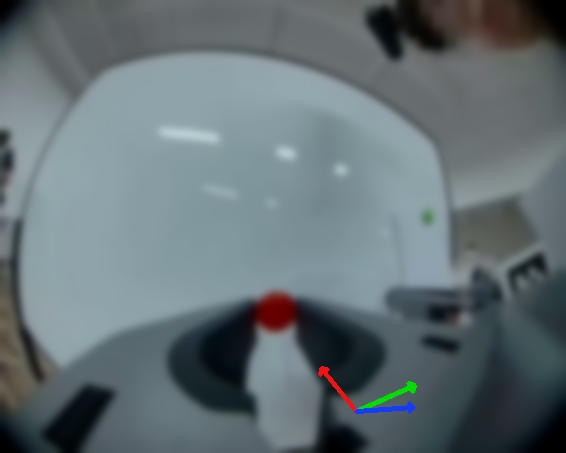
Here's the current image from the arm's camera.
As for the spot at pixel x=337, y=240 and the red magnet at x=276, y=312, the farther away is the spot at pixel x=337, y=240.
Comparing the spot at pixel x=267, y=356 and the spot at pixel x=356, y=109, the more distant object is the spot at pixel x=356, y=109.
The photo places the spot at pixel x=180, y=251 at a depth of 6 inches.
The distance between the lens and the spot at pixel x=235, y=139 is 7 inches.
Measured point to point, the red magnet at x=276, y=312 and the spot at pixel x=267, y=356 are 4 inches apart.
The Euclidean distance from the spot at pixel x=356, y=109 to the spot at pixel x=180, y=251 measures 16 inches.
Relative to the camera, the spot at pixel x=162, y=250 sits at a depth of 6 inches.
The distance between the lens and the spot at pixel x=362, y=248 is 8 inches.
